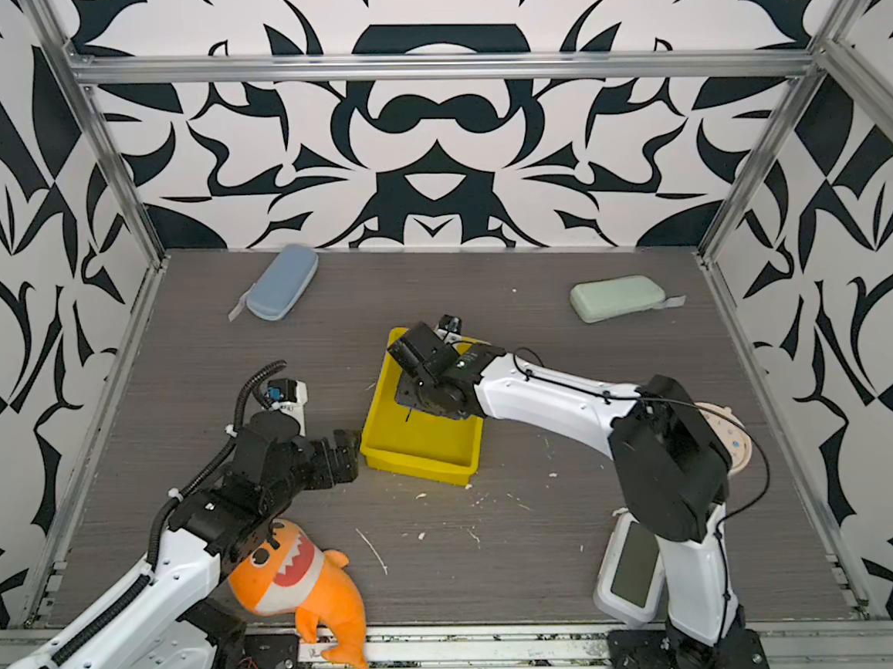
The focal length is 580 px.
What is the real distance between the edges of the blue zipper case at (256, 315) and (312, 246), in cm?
18.7
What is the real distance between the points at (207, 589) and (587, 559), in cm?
54.6
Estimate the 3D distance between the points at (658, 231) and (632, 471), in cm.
85.7
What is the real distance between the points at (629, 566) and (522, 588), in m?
0.15
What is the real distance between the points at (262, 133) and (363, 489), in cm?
65.1
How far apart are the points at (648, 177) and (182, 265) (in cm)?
96.5
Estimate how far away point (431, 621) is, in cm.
79.3
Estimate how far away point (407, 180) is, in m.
1.16
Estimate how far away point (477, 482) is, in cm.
91.4
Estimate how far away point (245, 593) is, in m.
0.74
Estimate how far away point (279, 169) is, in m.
1.13
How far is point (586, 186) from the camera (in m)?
1.17
